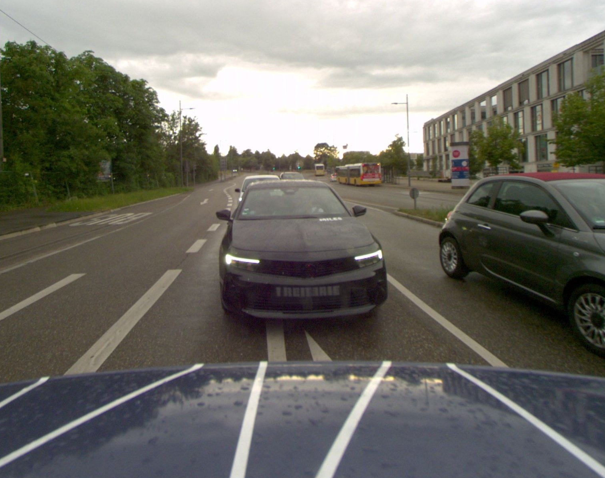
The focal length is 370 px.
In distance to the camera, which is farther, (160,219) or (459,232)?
(160,219)

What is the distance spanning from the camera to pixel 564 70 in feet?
144

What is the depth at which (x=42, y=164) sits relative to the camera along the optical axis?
21632mm

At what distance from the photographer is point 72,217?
14.6 m

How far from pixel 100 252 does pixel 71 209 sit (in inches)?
424

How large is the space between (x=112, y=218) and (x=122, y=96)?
24.0 metres

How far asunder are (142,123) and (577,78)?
4812cm

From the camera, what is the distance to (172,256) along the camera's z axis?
7.74 metres

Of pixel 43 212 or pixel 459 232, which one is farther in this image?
pixel 43 212

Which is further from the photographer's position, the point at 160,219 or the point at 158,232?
the point at 160,219

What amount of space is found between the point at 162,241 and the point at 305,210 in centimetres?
572

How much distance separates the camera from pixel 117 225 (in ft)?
44.1

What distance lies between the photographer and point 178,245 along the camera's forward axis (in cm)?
900

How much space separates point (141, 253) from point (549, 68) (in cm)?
5508

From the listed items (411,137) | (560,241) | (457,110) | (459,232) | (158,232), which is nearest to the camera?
(560,241)

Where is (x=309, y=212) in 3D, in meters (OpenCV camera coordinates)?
(0.07, -0.43, 5.54)

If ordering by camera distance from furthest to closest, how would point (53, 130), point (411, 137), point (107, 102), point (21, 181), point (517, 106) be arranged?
point (517, 106)
point (411, 137)
point (107, 102)
point (53, 130)
point (21, 181)

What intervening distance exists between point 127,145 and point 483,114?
233 ft

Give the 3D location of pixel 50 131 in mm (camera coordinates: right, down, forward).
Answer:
(-17939, -7500, 23212)

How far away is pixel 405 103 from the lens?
4002cm

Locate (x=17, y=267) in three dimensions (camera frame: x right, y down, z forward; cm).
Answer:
(-599, 58, 724)

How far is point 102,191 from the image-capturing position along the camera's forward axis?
27.5 m

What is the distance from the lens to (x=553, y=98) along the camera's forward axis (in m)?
45.6
